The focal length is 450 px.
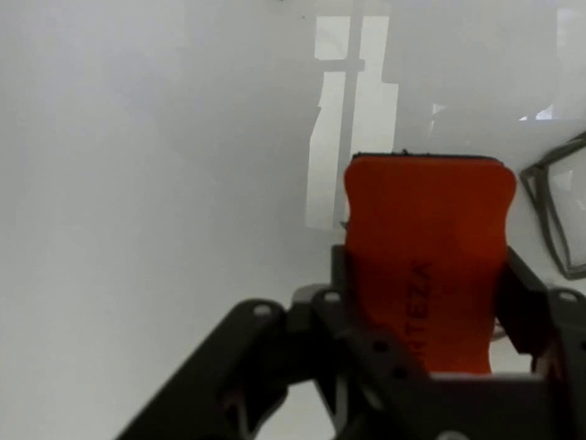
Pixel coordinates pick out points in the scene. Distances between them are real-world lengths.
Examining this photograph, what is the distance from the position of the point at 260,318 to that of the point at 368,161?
0.064 m

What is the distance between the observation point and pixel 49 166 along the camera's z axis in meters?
0.305

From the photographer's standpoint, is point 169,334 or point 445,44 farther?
point 169,334

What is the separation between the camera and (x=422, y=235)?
14.8cm

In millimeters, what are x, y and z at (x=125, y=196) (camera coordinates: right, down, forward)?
(-103, -14, 294)

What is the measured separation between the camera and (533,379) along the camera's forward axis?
0.092 m

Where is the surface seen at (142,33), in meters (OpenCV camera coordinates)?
(-0.084, -0.106, 0.267)

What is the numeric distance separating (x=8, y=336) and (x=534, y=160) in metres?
0.360

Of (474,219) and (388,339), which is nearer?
(388,339)

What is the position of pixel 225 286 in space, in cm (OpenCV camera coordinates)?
(-4.0, 4.0, 27.9)

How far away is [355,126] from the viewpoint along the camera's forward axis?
235mm

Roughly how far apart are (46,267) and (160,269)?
0.280ft

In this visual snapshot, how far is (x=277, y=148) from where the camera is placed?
0.831 ft

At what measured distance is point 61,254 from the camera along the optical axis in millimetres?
316

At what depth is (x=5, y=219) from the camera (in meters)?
0.324

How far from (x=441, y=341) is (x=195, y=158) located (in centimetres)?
17.8

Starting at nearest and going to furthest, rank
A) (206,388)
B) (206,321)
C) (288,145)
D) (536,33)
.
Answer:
(206,388)
(536,33)
(288,145)
(206,321)

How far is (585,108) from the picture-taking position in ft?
0.638

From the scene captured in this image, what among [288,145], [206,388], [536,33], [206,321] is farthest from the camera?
[206,321]

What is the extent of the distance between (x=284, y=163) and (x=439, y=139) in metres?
0.084

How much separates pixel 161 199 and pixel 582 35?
0.240m

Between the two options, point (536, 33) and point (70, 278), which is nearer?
point (536, 33)

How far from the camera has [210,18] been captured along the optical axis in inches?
9.93
